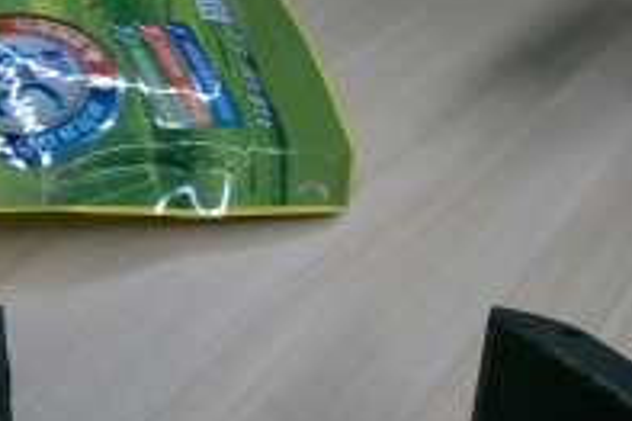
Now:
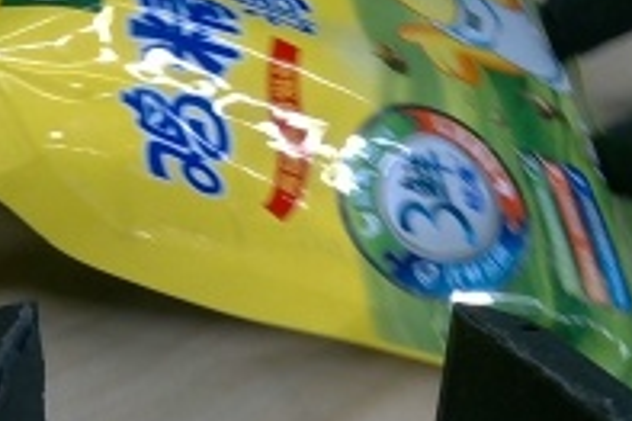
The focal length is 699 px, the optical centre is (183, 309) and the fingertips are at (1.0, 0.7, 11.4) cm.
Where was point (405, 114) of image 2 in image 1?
out of view
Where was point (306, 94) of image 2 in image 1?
out of view
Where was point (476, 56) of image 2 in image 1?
out of view
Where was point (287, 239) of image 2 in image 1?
out of view
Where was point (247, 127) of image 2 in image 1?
out of view
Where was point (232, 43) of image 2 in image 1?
out of view
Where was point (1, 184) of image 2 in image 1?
out of view
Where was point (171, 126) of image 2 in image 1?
out of view
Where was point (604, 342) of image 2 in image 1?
[217, 156]
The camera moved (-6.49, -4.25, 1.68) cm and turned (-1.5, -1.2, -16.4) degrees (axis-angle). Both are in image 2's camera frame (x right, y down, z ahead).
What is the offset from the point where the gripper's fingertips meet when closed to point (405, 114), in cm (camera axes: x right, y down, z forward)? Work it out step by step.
Match in image 1: out of view, so can't triangulate
Depth ≈ 14.3 cm
Right of the camera = (x − centre x) × depth / focal length = (405 − 183) × 14.3 / 699 = 4.5 cm
Down from the camera = (y − centre y) × depth / focal length = (114 − 309) × 14.3 / 699 = -4.0 cm
Offset = (right, down, depth) − fingertips = (4.5, -4.0, 14.3) − (1.0, 0.7, 11.4) = (3.5, -4.7, 2.9) cm
Between the fingers? no
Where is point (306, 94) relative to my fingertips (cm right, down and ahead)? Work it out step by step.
Match in image 1: out of view, so can't triangulate
Depth ≈ 13.7 cm
Right of the camera = (x − centre x) × depth / focal length = (306 − 183) × 13.7 / 699 = 2.4 cm
Down from the camera = (y − centre y) × depth / focal length = (94 − 309) × 13.7 / 699 = -4.2 cm
Offset = (right, down, depth) − fingertips = (2.4, -4.2, 13.7) − (1.0, 0.7, 11.4) = (1.4, -4.9, 2.3) cm
Between the fingers? no
